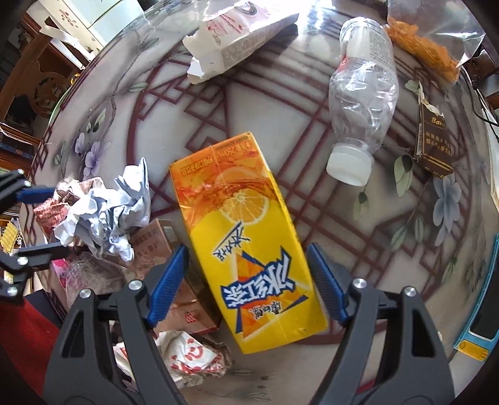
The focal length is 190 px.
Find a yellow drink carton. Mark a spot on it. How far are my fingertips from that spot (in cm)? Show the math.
Where the fingertips would meet: pixel (250, 248), depth ~ 12.9 cm
Yellow drink carton: pixel (246, 245), depth ~ 10.0 cm
Ahead = object depth - fingertip depth = 10.0 - 12.9 = -2.9 cm
Right of the fingertips ~ -0.2 cm
Down from the fingertips ~ -1.0 cm
Distance = sqrt(ahead**2 + right**2 + down**2) = sqrt((-2.9)**2 + (-0.2)**2 + (-1.0)**2) = 3.1 cm
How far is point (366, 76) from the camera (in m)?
0.098
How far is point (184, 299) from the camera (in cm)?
11.4
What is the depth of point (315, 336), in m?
0.120
